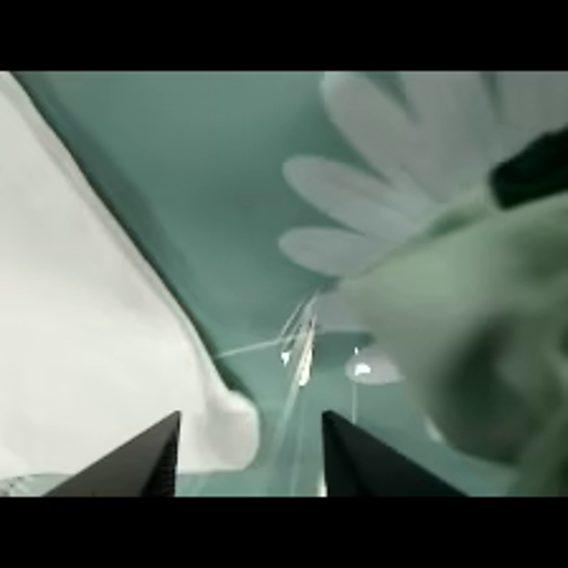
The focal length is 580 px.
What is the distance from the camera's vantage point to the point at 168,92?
0.538ft

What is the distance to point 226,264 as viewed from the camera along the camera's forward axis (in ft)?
0.645

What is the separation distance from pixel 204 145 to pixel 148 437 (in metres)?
0.086

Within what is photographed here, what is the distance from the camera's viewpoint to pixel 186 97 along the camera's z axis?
16.2 centimetres

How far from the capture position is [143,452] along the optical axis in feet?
0.510

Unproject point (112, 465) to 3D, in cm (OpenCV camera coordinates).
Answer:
(-3.4, 3.8, 14.6)

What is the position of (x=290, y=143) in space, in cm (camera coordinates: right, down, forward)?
(1.2, -4.7, 15.8)

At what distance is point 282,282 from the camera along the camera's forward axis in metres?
0.192

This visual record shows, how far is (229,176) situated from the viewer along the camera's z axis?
0.173m

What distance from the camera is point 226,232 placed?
188 mm

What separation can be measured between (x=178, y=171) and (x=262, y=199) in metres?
0.028

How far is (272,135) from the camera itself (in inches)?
6.26

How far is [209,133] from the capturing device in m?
0.167

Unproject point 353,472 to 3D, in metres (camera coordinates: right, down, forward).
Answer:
(0.029, 0.043, 0.158)

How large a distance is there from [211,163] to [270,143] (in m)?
0.021
